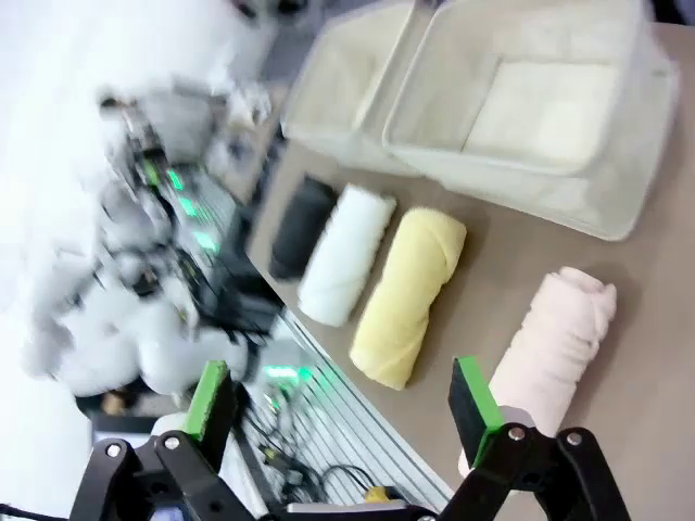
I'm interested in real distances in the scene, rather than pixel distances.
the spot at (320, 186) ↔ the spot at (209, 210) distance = 182 cm
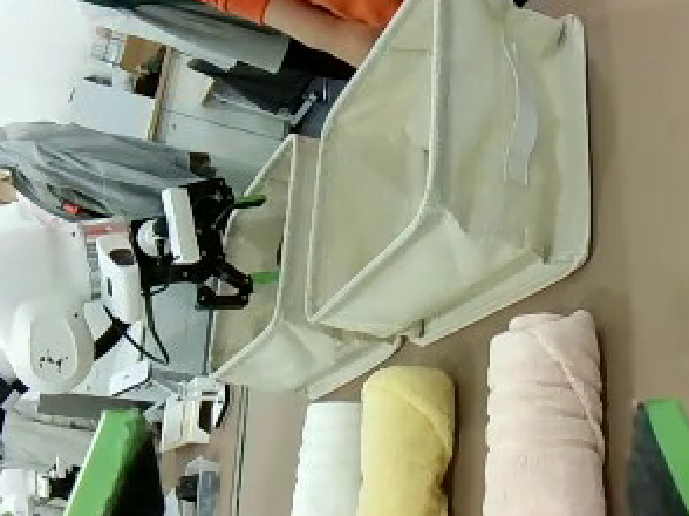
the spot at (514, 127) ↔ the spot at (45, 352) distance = 53 cm
